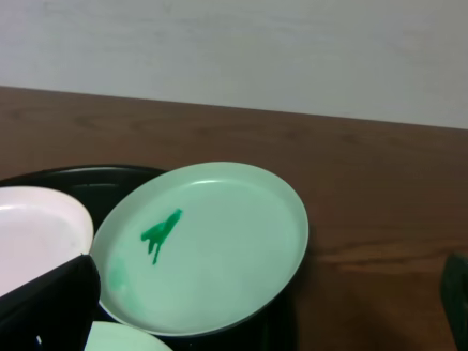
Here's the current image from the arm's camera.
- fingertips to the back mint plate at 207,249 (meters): 0.22
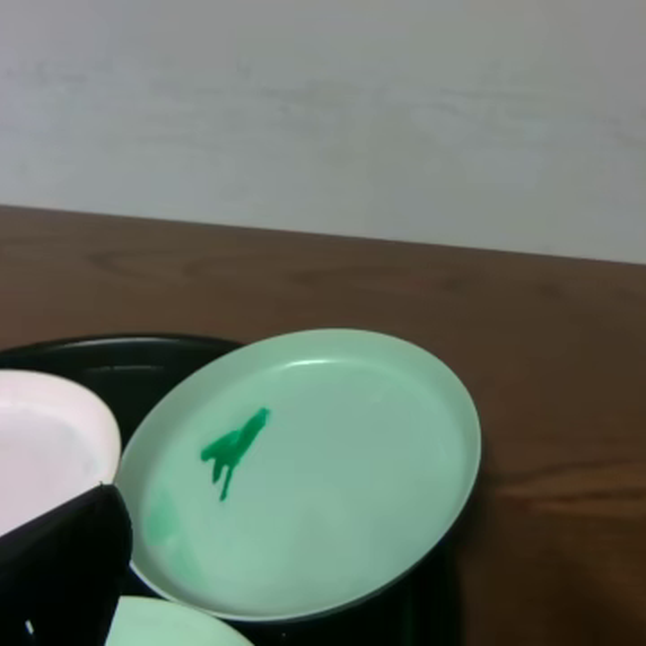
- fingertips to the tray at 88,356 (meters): 0.35
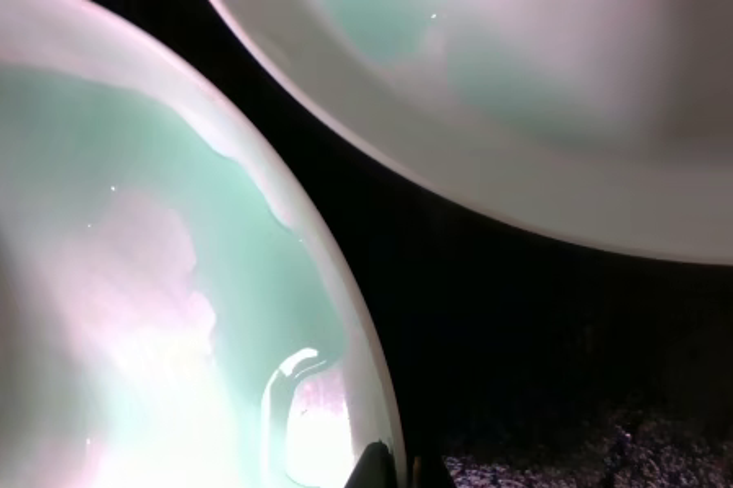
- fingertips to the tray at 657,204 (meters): 0.07
